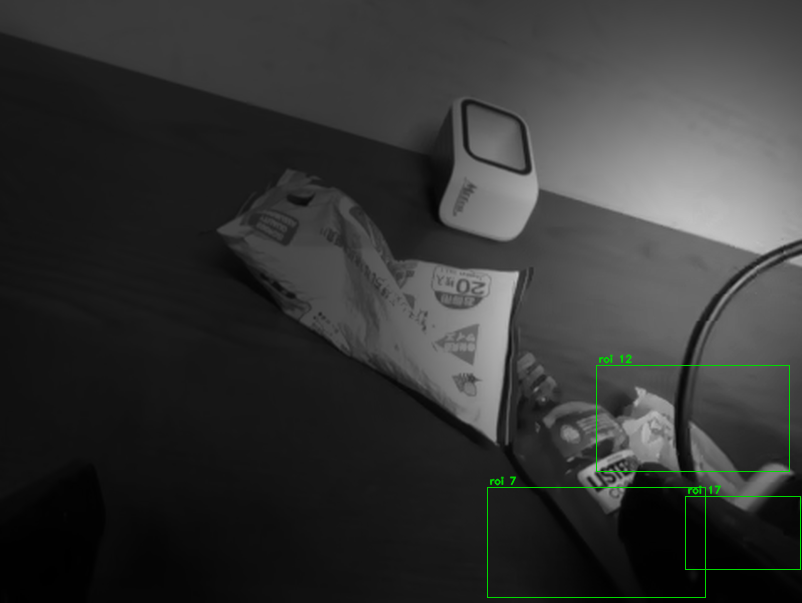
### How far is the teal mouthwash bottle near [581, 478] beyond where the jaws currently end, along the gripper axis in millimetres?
152

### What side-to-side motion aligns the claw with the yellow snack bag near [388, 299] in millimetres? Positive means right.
18

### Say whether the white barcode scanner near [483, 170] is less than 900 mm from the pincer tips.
Yep.

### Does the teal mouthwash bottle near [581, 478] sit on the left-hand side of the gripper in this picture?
Nope.

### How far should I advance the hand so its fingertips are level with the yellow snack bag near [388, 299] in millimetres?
213

